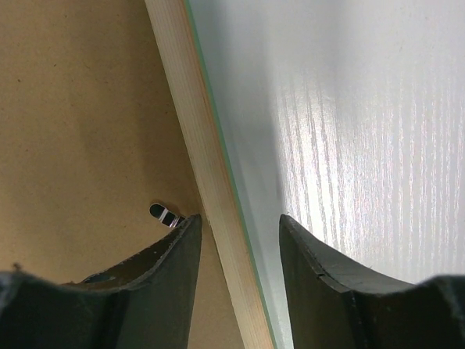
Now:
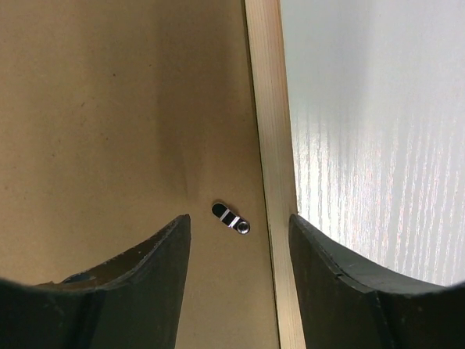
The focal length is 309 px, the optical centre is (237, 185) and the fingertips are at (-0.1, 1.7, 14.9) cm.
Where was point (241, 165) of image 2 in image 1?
[172, 161]
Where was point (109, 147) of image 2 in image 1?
[30, 159]
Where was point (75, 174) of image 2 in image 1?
[2, 192]
